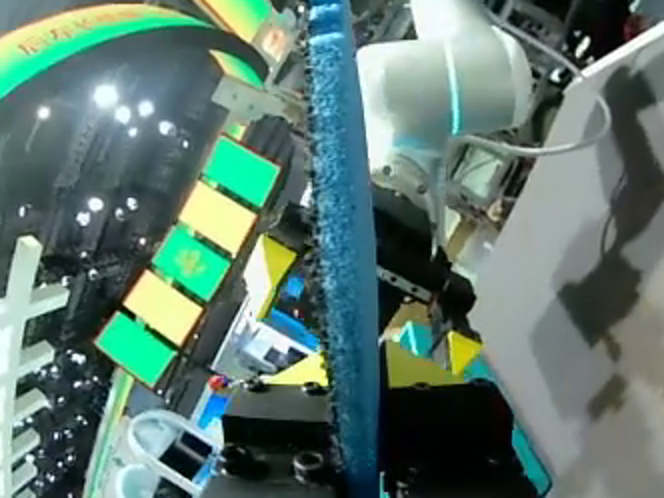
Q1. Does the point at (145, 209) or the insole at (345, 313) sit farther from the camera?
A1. the point at (145, 209)

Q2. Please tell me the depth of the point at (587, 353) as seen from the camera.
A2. 1.3 ft

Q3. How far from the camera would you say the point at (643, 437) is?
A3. 0.8 ft

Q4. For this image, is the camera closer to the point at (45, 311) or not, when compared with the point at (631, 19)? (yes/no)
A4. no

